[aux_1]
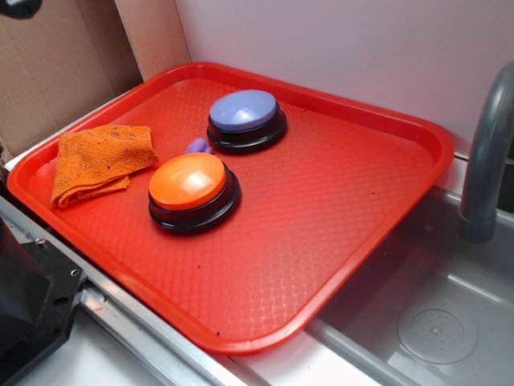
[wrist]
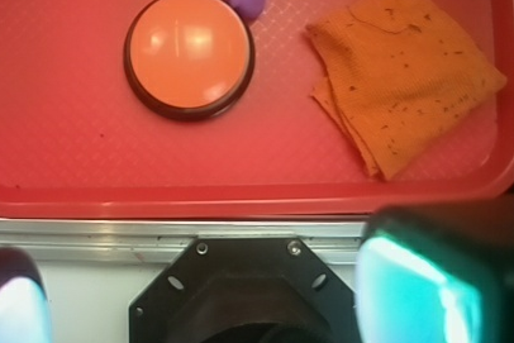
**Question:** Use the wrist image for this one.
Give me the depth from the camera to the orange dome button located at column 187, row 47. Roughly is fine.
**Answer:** 25 centimeters

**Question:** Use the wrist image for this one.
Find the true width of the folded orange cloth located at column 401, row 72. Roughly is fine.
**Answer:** 10 centimeters

